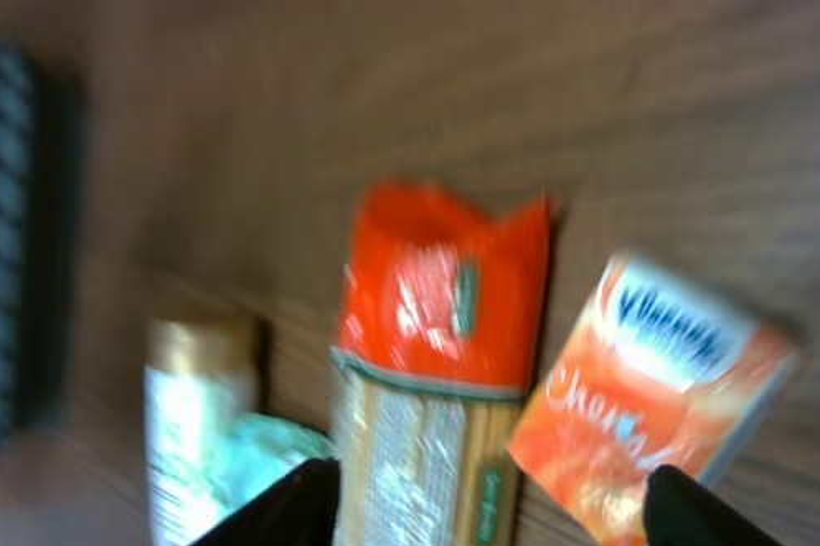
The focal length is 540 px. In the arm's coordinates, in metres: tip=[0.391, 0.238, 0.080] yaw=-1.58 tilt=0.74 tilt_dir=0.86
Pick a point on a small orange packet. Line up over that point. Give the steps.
Small orange packet: at (667, 376)
Where the gripper would land: (614, 432)
Offset right in the image ≈ 0.014 m
Offset up in the image ≈ 0.015 m
Image right, in the arm's axes = (cos(yaw), sin(yaw)) = (cos(-1.58), sin(-1.58)) = (-0.009, -1.000)
Image up, in the arm's axes = (-sin(yaw), cos(yaw)) = (1.000, -0.009)
Move = offset right × image right + offset up × image up = 0.014 × (-0.009, -1.000) + 0.015 × (1.000, -0.009) = (0.015, -0.014) m
Goal = tip + move = (0.391, 0.238) + (0.015, -0.014) = (0.406, 0.224) m
Distance to move = √(0.015² + (-0.014)²) = 0.021 m
Lined up to begin with (within 0.02 m)? 0.021 ≥ 0.02, so no
